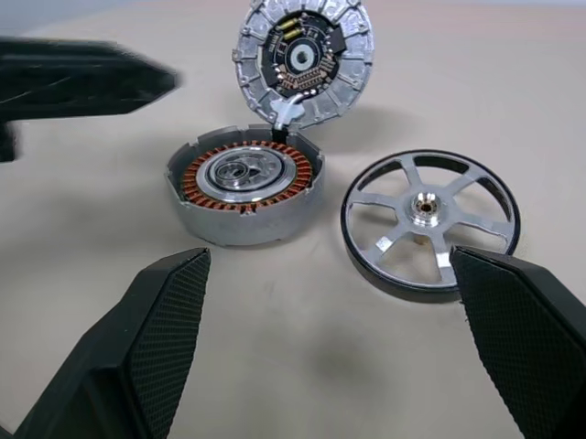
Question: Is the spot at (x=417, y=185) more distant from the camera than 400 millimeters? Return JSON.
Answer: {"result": false}

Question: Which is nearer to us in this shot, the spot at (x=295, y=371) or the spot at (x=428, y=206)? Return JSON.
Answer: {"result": "spot at (x=295, y=371)"}

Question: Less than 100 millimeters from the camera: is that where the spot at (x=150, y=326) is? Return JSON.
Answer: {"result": true}

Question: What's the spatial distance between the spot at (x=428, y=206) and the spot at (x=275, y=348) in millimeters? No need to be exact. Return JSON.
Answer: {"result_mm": 101}

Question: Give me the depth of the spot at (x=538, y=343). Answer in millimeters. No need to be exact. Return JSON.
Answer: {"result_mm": 67}

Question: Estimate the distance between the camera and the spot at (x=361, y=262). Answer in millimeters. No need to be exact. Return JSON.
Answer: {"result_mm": 172}

